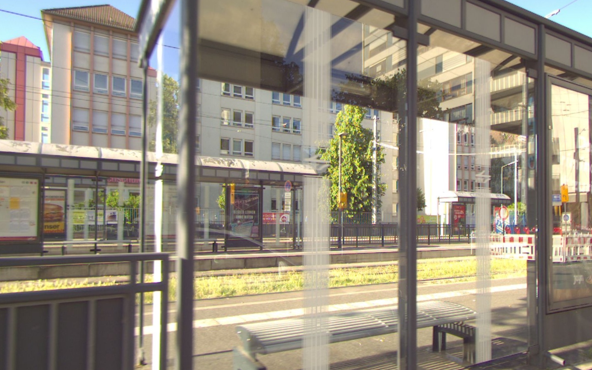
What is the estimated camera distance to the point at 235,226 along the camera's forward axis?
14941 mm

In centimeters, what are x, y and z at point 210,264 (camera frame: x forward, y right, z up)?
(1140, -239, -215)

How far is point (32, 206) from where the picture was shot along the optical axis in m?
12.1

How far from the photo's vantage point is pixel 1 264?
9452mm

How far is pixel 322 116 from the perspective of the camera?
223 cm

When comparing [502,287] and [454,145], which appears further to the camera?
[454,145]

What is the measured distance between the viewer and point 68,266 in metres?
9.85

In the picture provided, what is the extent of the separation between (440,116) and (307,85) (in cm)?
356

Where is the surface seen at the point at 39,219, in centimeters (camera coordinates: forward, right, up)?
(1218, -747, -97)

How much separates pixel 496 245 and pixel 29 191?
17.3 m

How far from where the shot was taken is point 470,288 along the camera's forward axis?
6.07 metres

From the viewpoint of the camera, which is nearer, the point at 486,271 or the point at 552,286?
the point at 486,271

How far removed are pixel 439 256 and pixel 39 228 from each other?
12961mm

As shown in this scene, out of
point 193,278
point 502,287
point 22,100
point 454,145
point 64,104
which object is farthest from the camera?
point 454,145

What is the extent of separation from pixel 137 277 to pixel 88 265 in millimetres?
1436

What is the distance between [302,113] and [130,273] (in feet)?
31.6

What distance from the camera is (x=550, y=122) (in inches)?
129

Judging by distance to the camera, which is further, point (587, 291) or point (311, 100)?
point (587, 291)

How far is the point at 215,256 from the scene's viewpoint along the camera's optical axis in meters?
11.5

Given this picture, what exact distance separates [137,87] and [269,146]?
1843 inches

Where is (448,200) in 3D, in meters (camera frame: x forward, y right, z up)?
(24.16, 9.21, -0.87)

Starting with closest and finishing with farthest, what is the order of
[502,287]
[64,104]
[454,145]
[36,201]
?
[502,287], [36,201], [64,104], [454,145]

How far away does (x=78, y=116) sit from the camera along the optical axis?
35618 mm
